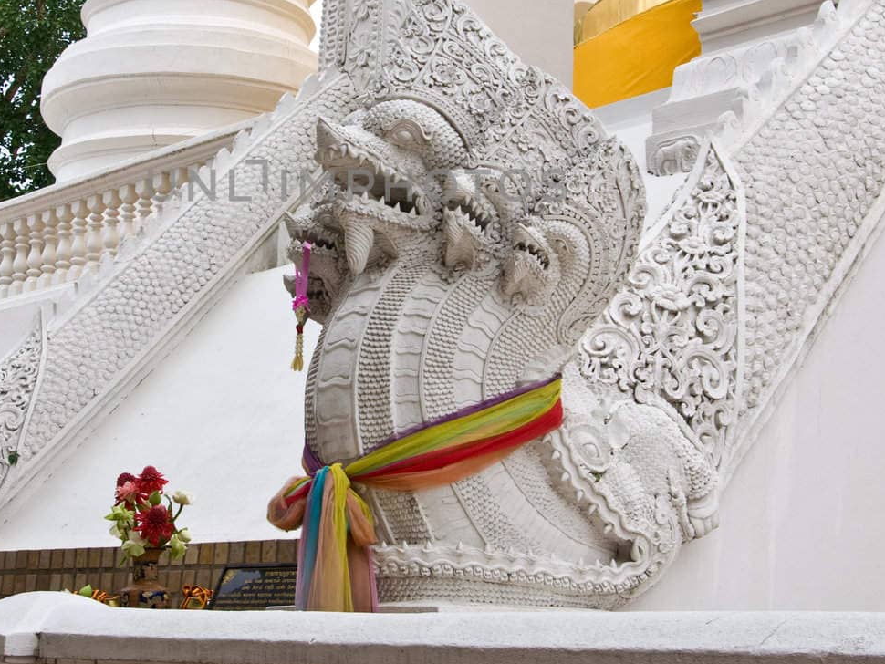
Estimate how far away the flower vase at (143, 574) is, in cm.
403.1
